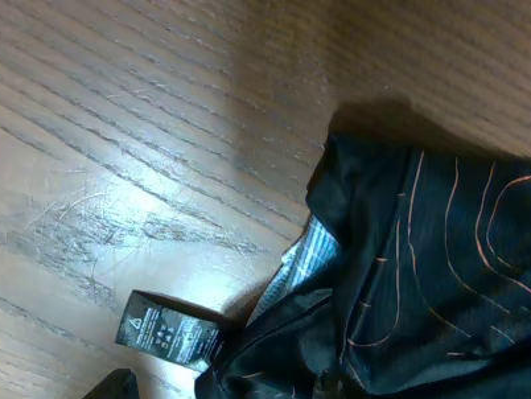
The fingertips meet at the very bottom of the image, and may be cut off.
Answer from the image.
Query: Measured only along the gripper's pointing direction, how far away from the fingertips is the black cloth at (461, 291), in centimetres? No need to be exact.
Result: 7
Query: In which direction and by how much should the end effector translate sideways to align with the black cloth at (461, 291), in centimetres? No need to be exact.
Result: right by 9
